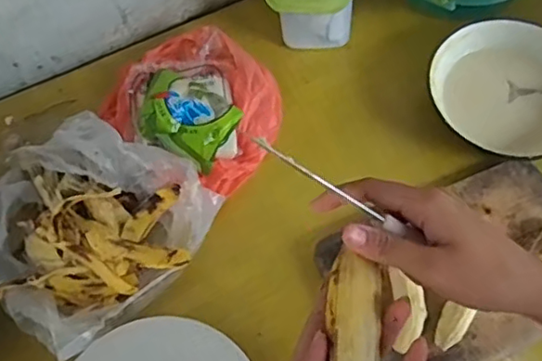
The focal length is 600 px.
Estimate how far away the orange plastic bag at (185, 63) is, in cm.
66.3
